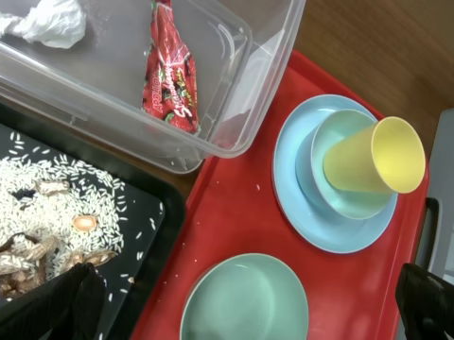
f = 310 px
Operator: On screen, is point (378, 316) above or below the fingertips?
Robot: below
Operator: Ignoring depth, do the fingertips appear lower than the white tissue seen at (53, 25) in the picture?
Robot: yes
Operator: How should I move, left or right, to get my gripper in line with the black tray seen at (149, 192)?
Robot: left
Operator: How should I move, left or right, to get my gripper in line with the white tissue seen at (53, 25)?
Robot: left
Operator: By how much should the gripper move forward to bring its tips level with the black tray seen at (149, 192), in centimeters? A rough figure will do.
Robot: 18
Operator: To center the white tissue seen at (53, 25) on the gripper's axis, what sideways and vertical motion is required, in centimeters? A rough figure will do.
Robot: left by 16, then up by 7
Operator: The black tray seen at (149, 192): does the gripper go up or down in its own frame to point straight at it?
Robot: down
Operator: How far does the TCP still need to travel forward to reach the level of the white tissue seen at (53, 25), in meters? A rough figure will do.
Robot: 0.20
